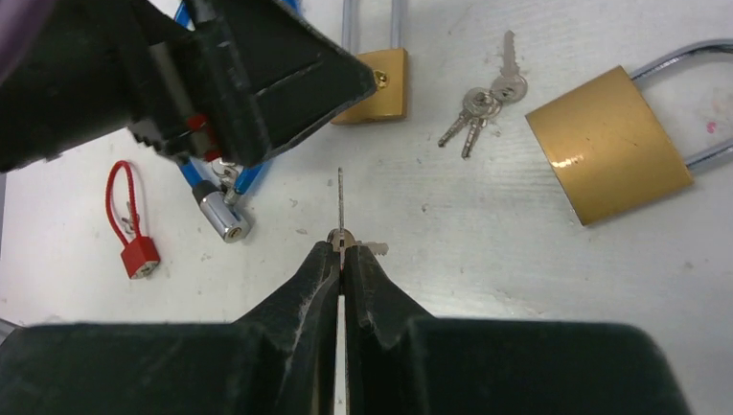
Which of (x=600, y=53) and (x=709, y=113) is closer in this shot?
(x=709, y=113)

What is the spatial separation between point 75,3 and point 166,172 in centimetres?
29.1

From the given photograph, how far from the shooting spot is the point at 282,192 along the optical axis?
1.097 ft

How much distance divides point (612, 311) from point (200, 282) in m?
0.32

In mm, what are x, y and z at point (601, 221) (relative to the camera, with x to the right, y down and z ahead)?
(123, 7, 222)

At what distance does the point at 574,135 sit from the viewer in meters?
0.21

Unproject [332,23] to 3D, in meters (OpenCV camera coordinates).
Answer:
(-0.027, -0.142, 0.316)

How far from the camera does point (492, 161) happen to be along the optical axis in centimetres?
25.2

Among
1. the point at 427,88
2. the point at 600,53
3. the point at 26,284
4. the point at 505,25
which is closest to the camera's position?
the point at 600,53

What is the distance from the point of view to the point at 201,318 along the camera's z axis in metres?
0.38

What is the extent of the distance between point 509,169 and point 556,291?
7.3cm

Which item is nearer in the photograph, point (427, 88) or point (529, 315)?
point (529, 315)

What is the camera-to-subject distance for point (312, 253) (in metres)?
0.13

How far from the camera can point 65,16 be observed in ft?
0.46

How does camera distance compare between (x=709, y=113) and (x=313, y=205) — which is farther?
(x=313, y=205)

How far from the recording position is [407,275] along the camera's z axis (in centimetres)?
27.6

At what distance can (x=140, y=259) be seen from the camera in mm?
401

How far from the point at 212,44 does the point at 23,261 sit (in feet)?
2.11

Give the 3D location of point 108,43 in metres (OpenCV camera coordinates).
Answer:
(-0.095, -0.061, 0.147)

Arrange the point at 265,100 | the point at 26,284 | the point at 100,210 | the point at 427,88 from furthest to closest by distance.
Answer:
the point at 26,284 → the point at 100,210 → the point at 427,88 → the point at 265,100

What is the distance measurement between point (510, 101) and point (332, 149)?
0.425 feet

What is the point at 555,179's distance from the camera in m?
0.23

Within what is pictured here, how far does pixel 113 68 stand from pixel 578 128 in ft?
0.70
